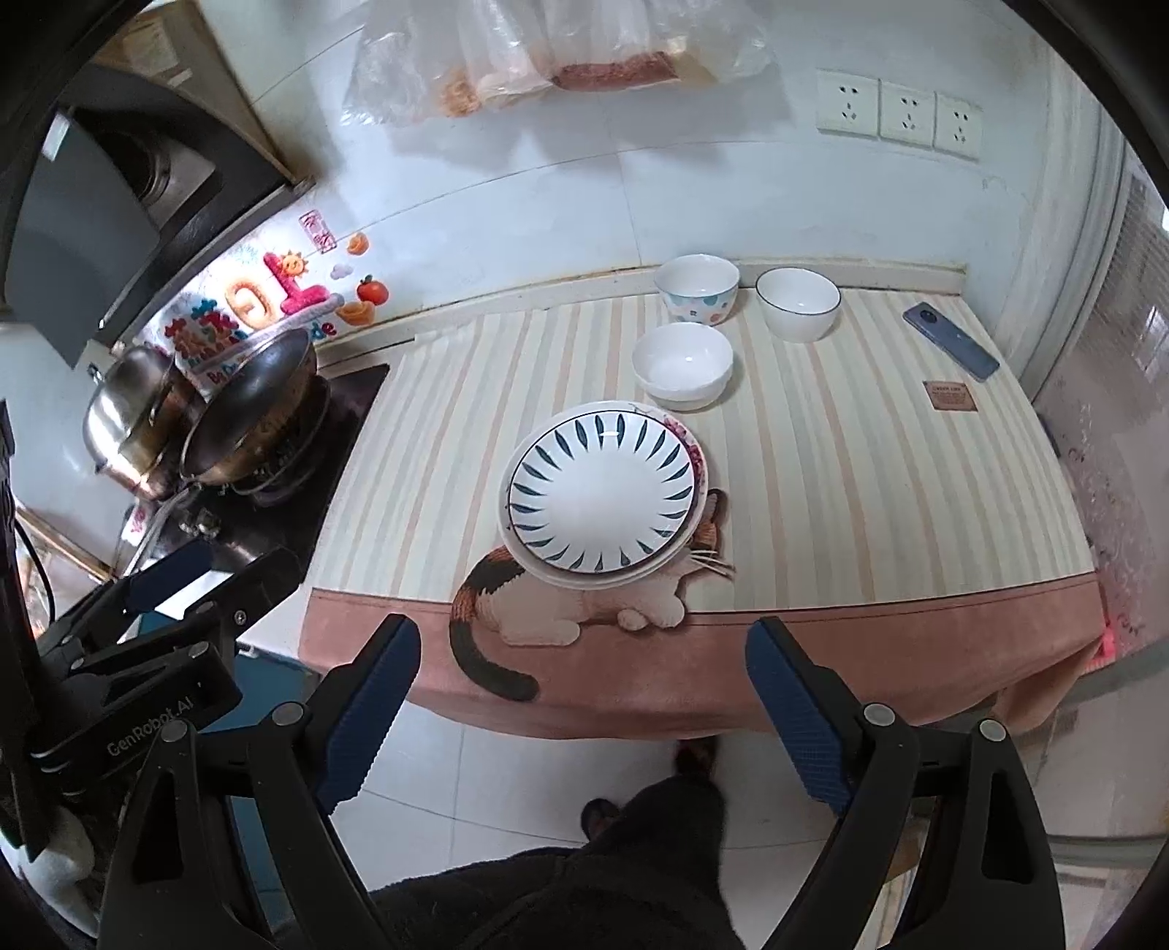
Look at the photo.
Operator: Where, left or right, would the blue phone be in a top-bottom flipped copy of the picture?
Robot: right
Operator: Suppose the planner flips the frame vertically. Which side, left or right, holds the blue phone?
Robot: right
